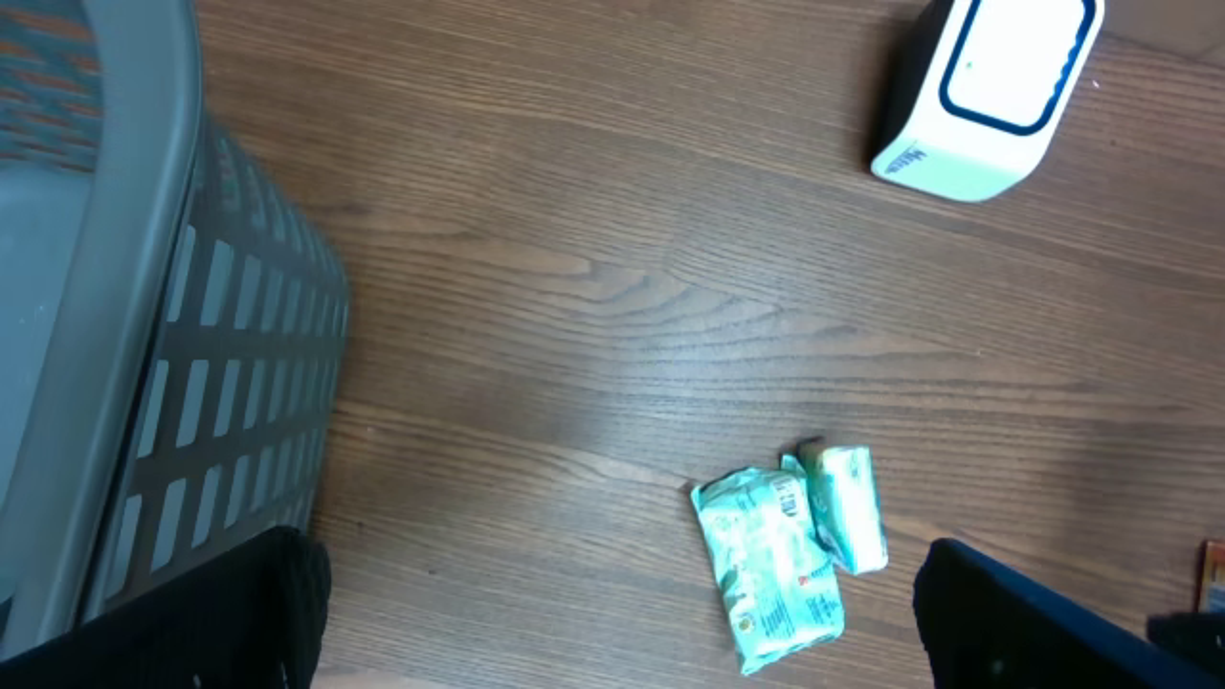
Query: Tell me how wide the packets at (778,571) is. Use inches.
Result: approx. 3 inches
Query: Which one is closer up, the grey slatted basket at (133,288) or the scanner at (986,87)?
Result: the grey slatted basket
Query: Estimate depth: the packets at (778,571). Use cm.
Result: approx. 38 centimetres
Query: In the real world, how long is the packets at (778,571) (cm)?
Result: approx. 11 centimetres
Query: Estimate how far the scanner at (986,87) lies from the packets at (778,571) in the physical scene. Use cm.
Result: approx. 32 centimetres
